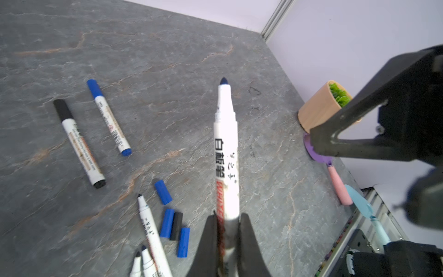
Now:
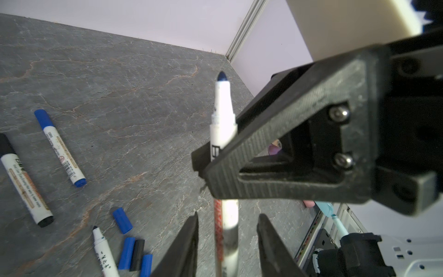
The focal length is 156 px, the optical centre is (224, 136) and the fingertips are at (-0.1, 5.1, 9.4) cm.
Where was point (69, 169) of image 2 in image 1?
[117, 138]
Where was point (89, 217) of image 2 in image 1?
[134, 185]
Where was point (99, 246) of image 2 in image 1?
[144, 213]
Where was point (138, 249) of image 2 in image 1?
[177, 221]
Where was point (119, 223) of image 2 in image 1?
[160, 194]
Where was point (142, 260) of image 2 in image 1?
[181, 232]
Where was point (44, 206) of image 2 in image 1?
[97, 170]
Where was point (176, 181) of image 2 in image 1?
[211, 161]
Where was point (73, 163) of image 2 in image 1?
[120, 133]
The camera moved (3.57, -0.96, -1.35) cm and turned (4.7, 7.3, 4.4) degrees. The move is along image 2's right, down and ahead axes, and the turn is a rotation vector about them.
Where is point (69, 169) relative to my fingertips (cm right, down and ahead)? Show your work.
Match in image 1: (117, 138)
Lens distortion: small
With the camera's turn undone = (117, 138) rotated by (-4.7, -7.3, -4.4) degrees = (85, 162)
Shift in x = 85 - 69 = 16 px
Pixels from centre = 85 - 224 = -139 px
Depth = (focal length · move right - pixels from centre · move ahead) / shift = (156 · 3.57 - (-139) · (-1.35)) / 16 = (556.92 - 187.65) / 16 = 369.27 / 16 = 23.1 cm
Right of the camera ≈ -23.1 cm
Down from the camera ≈ 4.6 cm
Offset = (right, down, depth) - fingertips = (-23.1, 4.6, 23.1) - (-0.1, 5.1, 9.4) = (-23.0, -0.5, 13.7) cm
If I closed now, would that point be between the fingertips? no
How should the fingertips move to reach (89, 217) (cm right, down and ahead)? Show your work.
Match in image 1: (134, 185)
Lens distortion: small
With the camera's turn undone = (134, 185) rotated by (-4.7, -7.3, -4.4) degrees = (107, 213)
Shift in x = 107 - 89 = 18 px
Pixels from centre = 107 - 224 = -117 px
Depth = (focal length · move right - pixels from centre · move ahead) / shift = (156 · 3.57 - (-117) · (-1.35)) / 18 = (556.92 - 157.95) / 18 = 398.97 / 18 = 22.2 cm
Right of the camera ≈ -19.3 cm
Down from the camera ≈ 10.9 cm
Offset = (right, down, depth) - fingertips = (-19.3, 10.9, 22.2) - (-0.1, 5.1, 9.4) = (-19.2, 5.8, 12.8) cm
If I closed now, would that point be between the fingertips? no
